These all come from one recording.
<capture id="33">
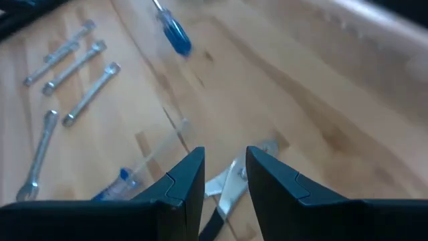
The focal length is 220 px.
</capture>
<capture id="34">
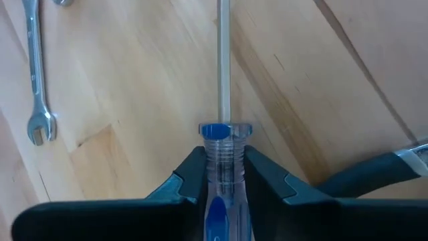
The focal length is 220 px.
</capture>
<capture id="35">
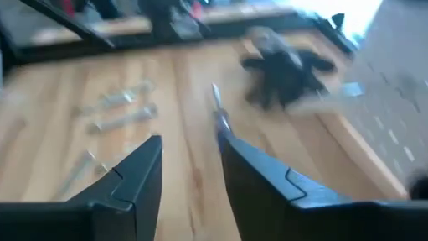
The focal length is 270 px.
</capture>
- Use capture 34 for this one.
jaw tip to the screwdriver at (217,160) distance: 1.8 centimeters.
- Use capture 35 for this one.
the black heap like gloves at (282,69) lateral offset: 17.6 centimeters to the right.
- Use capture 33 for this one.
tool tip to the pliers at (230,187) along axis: 6.5 centimeters.
